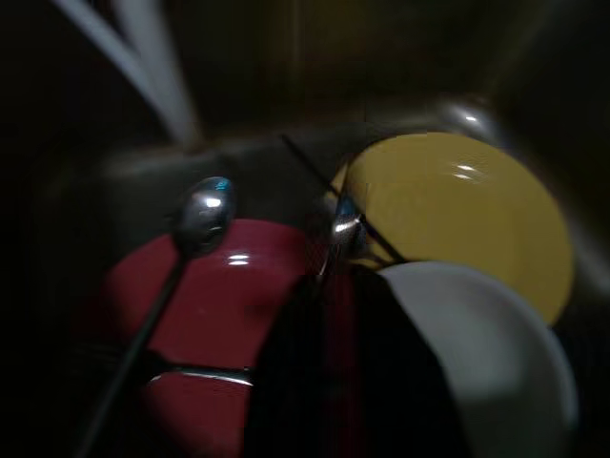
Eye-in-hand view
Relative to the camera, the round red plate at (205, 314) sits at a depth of 252mm.
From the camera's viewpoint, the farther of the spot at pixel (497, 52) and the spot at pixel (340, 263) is the spot at pixel (497, 52).
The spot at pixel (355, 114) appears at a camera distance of 378mm.
